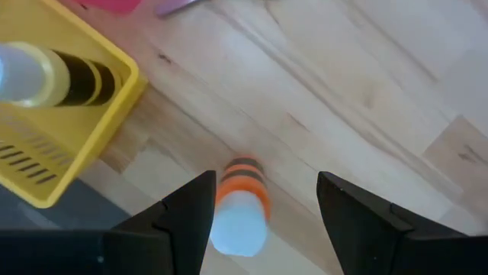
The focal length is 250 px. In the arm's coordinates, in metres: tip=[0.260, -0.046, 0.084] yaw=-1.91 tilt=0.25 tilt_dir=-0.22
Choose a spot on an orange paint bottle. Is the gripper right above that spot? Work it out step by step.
Orange paint bottle: pixel (240, 206)
Spot straight below the gripper: (260, 147)
Gap right in the image ≈ -0.012 m
Gap up in the image ≈ -0.016 m
Image right, in the arm's axes = (cos(yaw), sin(yaw)) = (cos(-1.91), sin(-1.91)) = (-0.333, -0.943)
Image up, in the arm's axes = (-sin(yaw), cos(yaw)) = (0.943, -0.333)
Move = gap right × image right + gap up × image up = -0.012 × (-0.333, -0.943) + (-0.016) × (0.943, -0.333) = (-0.011, 0.017) m
New position = tip + move = (0.260, -0.046) + (-0.011, 0.017) = (0.249, -0.029) m
Distance to move = √((-0.011)² + 0.017²) = 0.02025 m
Lined up (within 0.02 m)? 0.02025 ≥ 0.02, so no
